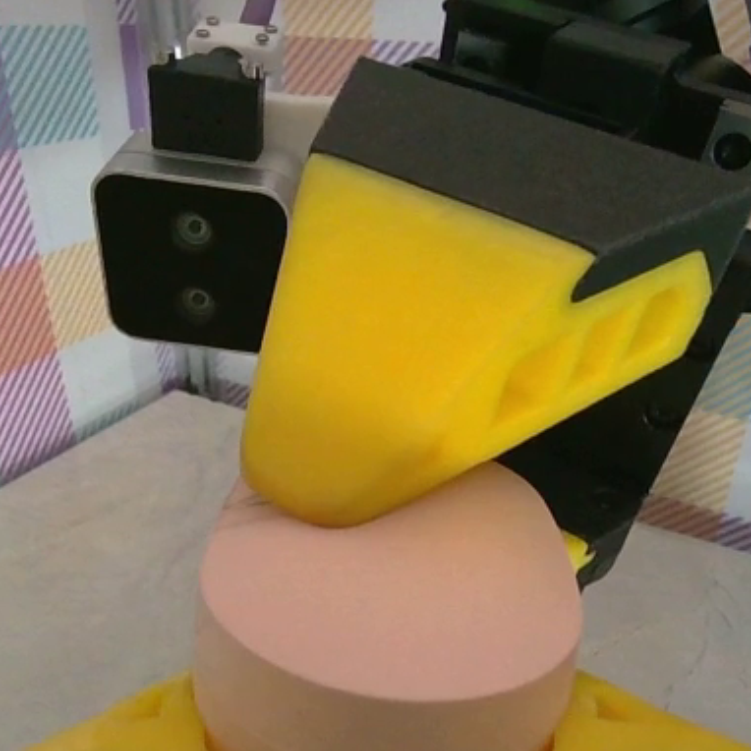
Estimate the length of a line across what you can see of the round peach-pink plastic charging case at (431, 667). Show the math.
Physical span: about 3.5 cm
Edge pixels: (196, 683), (574, 658)
Span in pixels = sqrt((574 - 196)^2 + (683 - 658)^2) = 379 px
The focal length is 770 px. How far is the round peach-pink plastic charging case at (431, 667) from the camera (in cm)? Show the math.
Depth = focal length * physical span / span in pixels = 770 * 3.5 / 379 = 7.1 cm
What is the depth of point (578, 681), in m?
0.081
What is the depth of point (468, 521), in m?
0.084
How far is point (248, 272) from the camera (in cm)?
16.7
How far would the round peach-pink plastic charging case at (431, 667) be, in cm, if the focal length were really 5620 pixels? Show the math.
Depth = focal length * physical span / span in pixels = 5620 * 3.5 / 379 = 51.9 cm
